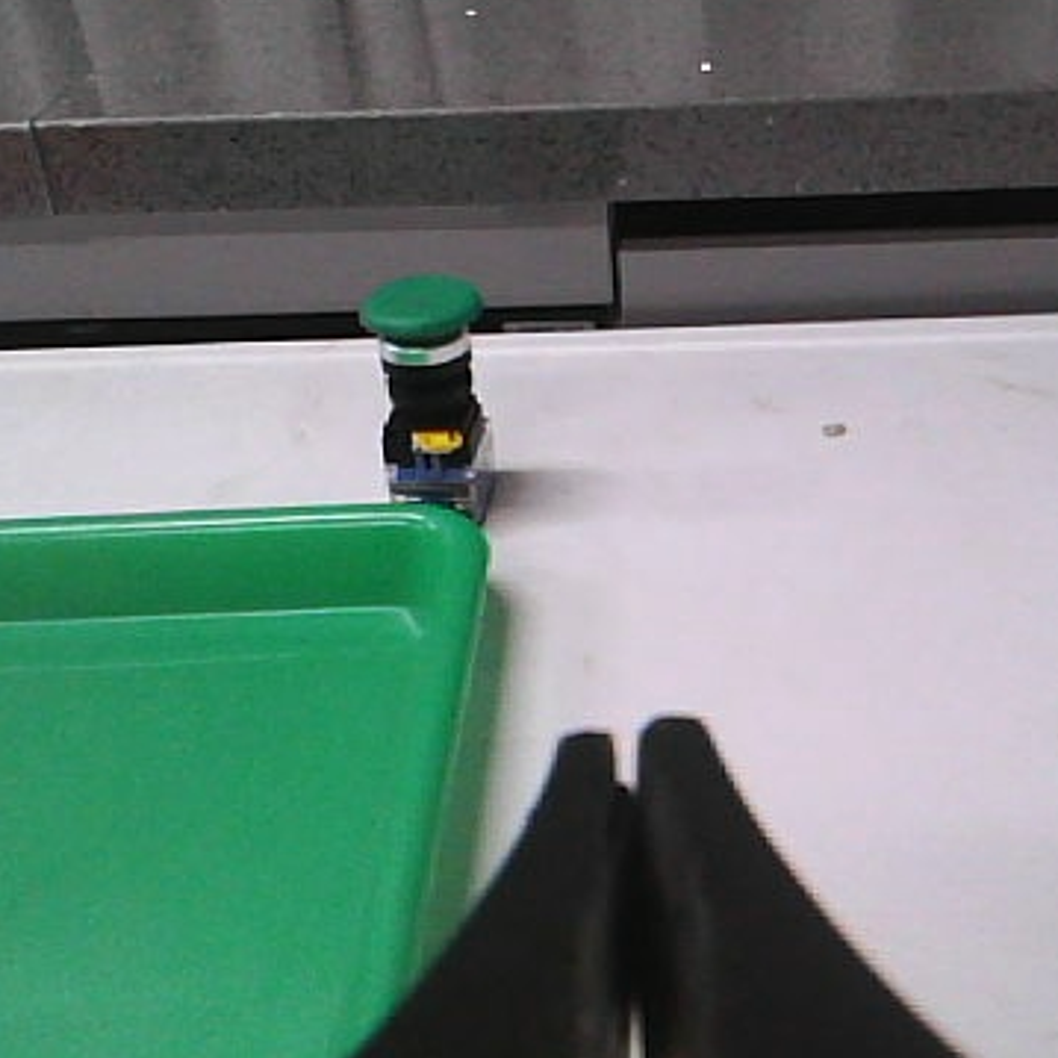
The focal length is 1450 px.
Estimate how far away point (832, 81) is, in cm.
57.3
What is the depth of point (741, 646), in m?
0.417
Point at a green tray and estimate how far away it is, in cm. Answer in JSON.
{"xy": [63, 800], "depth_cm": 37.5}
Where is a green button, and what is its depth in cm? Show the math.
Position in the image: (425, 310)
Edges: (361, 309), (481, 309)
Size in pixels = 481 - 361 = 120 px
Real size ~ 3.8 cm
Depth = focal length * real size / size in pixels = 1450 * 3.8 / 120 = 45.9 cm
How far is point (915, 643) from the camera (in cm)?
41.4
